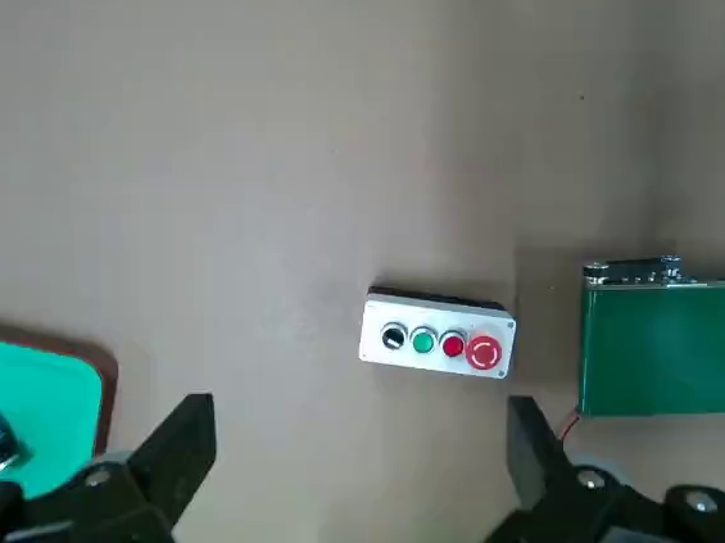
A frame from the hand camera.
1. Where does the grey three-button control box at [435, 336] sit laterally compared with the fingertips? Reply in plain English.
Looks like 5cm right.
2. How far forward of the tool tip is the grey three-button control box at [435, 336], along the tool axis? Reply in plain English.
It's 39cm.
